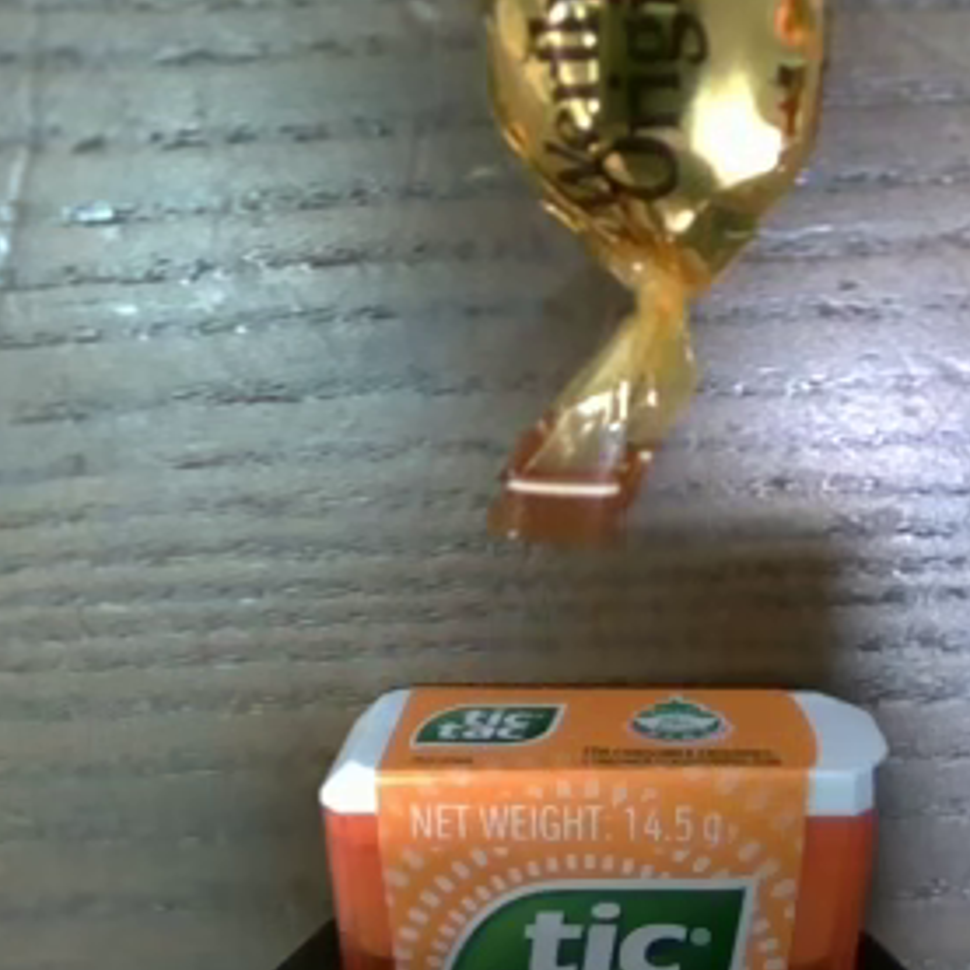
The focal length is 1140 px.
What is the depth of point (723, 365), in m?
0.081
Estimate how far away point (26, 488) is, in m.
0.080
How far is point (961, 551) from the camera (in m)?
0.085
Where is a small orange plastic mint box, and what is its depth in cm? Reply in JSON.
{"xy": [593, 842], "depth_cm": 7.2}
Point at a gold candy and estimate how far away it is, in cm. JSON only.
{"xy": [656, 40], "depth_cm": 6.8}
